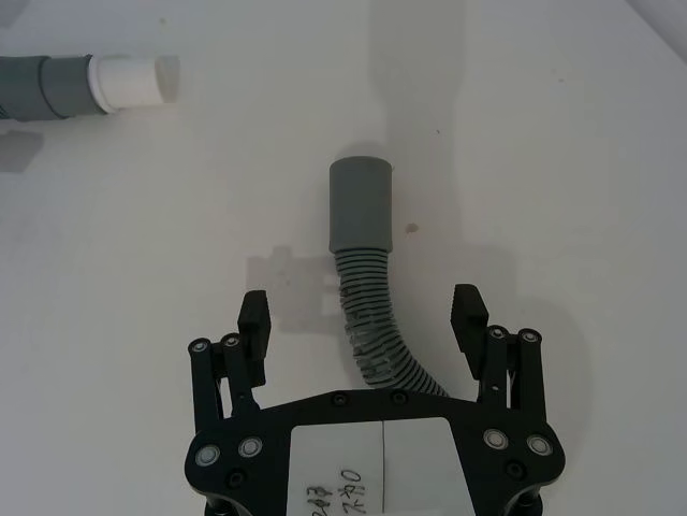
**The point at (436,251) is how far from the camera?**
19.6 cm

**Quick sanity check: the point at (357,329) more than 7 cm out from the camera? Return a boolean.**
true

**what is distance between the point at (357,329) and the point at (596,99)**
16.3 cm

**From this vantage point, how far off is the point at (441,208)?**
19.9 cm

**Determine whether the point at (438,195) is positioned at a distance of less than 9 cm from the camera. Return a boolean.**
false

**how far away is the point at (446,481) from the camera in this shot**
9.6 cm

